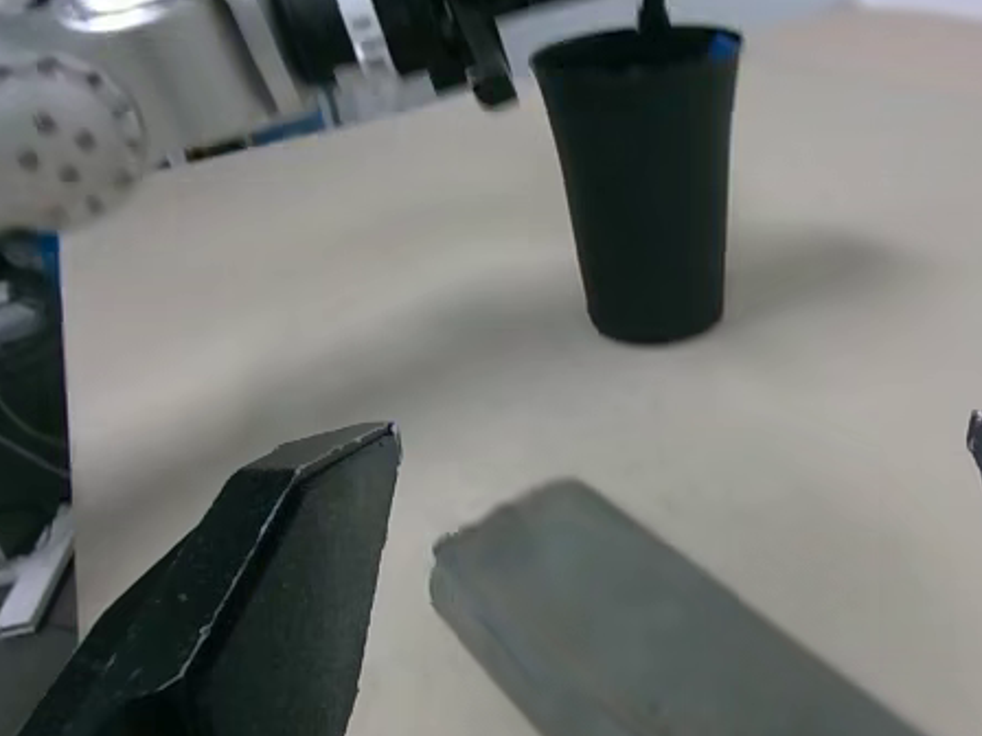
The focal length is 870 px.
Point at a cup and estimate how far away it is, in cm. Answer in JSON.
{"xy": [647, 185], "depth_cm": 29.9}
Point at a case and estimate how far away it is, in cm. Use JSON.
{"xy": [709, 697], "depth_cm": 17.7}
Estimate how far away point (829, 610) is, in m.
0.23
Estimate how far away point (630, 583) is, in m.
0.20
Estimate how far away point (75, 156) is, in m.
0.25
